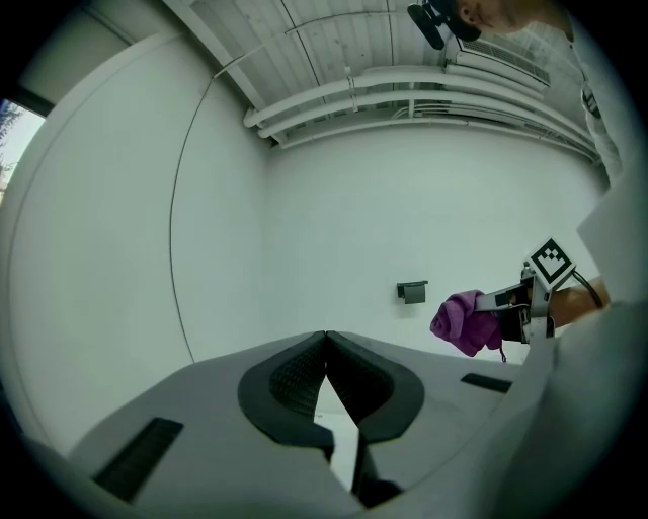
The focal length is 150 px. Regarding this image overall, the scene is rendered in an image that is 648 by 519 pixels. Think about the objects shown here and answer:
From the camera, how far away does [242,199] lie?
1.07m

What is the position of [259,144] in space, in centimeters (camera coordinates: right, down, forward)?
(-66.6, -116.8, 130.4)

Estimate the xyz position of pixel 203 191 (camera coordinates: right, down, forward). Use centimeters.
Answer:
(-72.4, -39.7, 73.3)

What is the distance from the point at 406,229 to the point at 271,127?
1.49 metres

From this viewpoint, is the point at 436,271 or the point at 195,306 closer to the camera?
the point at 195,306

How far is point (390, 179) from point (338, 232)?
0.62m

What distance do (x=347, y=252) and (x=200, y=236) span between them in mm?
954

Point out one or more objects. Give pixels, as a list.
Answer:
- cloth (464,320)

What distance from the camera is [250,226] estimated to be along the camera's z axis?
45.37 inches

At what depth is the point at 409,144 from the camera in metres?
1.12

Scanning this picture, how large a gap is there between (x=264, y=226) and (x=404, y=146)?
4.887 feet

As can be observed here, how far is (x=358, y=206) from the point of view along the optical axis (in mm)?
1147

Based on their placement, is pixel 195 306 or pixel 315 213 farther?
pixel 315 213

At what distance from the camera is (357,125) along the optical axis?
1181 millimetres

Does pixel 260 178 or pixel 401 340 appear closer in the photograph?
pixel 401 340

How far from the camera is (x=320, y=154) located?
4.360ft

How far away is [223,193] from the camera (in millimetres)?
890

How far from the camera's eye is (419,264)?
38.18 inches
